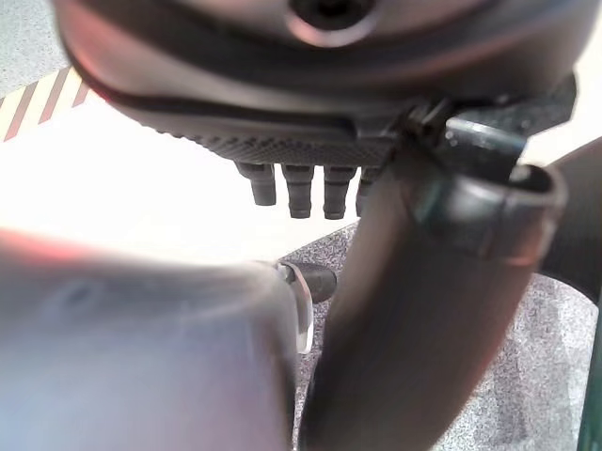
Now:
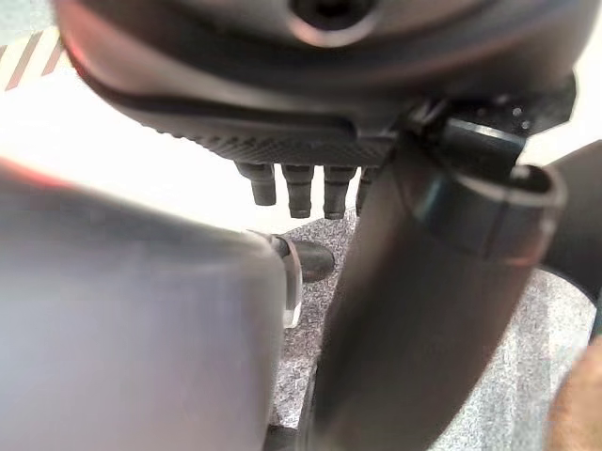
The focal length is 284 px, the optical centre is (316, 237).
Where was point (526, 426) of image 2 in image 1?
[546, 434]
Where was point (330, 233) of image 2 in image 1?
[331, 253]
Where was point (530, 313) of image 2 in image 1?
[541, 317]
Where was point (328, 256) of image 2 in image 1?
[330, 277]
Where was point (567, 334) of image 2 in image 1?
[580, 336]
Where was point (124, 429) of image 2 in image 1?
out of view
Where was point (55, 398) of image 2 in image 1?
out of view
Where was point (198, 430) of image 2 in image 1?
out of view
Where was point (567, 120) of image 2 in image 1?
on the gripper
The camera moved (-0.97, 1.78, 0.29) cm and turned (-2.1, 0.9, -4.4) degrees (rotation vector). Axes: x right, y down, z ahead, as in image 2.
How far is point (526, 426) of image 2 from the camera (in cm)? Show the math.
Same point in image 1: (546, 434)
Lens distortion: small
With the camera's turn undone = (546, 434) rotated by (2.1, -0.9, 4.4) degrees = (518, 433)
Shift in x = 518 - 526 = -8 px, too small to triangulate
Depth ≈ 55.2 cm
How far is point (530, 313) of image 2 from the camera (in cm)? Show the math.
Same point in image 1: (541, 317)
Lens distortion: small
With the camera's turn undone = (541, 317) rotated by (2.1, -0.9, 4.4) degrees = (525, 321)
Shift in y = 321 - 313 = 8 px, too small to triangulate
Depth ≈ 56.6 cm
